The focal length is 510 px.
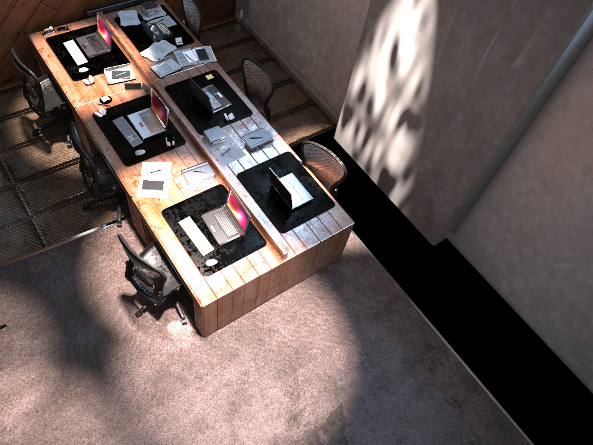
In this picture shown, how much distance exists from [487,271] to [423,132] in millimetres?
1794

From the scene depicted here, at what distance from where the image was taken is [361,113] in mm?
5916

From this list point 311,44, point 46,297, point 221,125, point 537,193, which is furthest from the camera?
point 311,44

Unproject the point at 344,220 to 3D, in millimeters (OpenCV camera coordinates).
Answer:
(485, -20, 5153)

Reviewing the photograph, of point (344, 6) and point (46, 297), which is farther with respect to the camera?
point (344, 6)

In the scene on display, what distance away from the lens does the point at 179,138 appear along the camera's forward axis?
5.46 m

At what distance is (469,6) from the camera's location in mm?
4133

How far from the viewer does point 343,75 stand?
21.1ft

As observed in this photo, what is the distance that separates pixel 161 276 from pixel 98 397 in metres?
1.33

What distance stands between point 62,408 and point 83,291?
1143 mm

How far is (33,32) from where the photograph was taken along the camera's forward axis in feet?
20.4

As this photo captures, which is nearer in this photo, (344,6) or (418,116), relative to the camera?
(418,116)

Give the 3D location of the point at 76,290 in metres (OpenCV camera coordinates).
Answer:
(-2.20, 0.68, 5.15)

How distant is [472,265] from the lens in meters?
5.95

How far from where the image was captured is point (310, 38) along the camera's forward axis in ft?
21.9

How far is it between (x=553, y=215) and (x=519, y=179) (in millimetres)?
453

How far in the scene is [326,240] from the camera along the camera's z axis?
504 centimetres

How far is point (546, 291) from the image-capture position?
5.19 metres

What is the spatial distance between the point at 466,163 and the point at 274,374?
273cm

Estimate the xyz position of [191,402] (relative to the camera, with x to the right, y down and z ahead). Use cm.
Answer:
(-96, 165, 470)

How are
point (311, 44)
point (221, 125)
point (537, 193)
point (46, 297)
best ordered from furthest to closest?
point (311, 44)
point (221, 125)
point (46, 297)
point (537, 193)

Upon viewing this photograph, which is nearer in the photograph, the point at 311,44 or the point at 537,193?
the point at 537,193

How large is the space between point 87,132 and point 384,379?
403 centimetres
